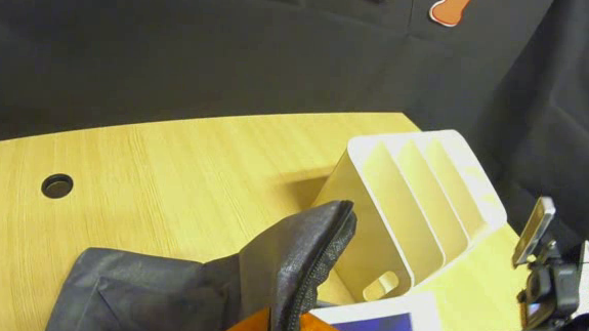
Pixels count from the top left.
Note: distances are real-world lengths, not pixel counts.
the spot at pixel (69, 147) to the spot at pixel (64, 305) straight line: 36 cm
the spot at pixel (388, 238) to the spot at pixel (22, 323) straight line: 51 cm
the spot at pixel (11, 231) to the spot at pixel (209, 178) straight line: 36 cm
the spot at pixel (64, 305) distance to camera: 28 cm
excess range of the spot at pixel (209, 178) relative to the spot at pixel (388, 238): 17 cm
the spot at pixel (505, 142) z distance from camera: 123 cm
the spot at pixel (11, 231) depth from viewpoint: 35 cm
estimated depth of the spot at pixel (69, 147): 51 cm
